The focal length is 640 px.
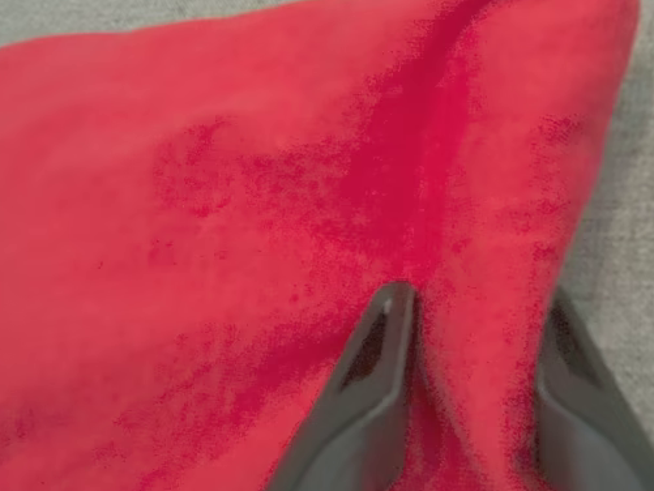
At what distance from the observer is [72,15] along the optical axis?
0.207 m

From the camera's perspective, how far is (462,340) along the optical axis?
0.085 m

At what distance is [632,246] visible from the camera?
94 millimetres

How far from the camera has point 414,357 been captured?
9.1cm

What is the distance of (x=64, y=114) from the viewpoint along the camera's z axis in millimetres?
140

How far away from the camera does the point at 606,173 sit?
0.102 m

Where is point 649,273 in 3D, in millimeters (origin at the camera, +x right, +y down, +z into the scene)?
(49, 4, 91)

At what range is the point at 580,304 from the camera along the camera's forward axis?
94mm

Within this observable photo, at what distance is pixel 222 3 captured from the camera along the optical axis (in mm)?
176

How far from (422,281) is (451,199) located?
0.044 feet

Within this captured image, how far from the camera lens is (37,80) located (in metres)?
0.152

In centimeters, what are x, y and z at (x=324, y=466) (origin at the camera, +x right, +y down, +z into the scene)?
(0.0, 2.4, 6.9)

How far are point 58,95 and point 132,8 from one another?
61 millimetres

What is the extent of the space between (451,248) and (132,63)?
88 mm

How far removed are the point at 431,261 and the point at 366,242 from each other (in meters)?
0.013

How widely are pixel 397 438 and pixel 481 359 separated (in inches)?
0.58

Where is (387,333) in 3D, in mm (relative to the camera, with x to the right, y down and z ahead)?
(8, 12, 88)
